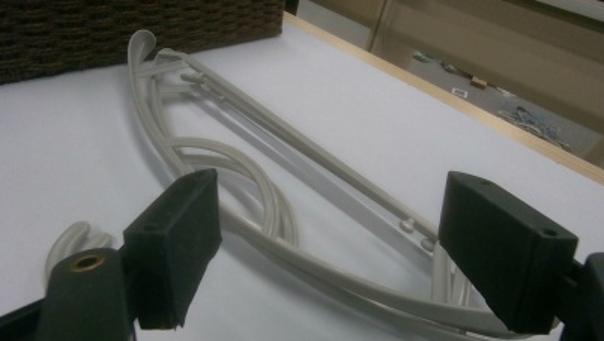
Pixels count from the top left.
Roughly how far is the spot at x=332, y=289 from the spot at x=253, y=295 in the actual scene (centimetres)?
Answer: Roughly 4.7 centimetres.
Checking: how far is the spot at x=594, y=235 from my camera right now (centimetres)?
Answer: Roughly 28.6 centimetres.
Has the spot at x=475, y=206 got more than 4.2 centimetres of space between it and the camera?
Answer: yes
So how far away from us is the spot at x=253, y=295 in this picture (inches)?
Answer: It's roughly 7.5 inches from the lens.
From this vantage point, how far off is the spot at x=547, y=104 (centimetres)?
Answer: Maybe 137.0 centimetres.
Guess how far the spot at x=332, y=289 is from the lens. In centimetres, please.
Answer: The camera is 19.6 centimetres from the spot at x=332, y=289.
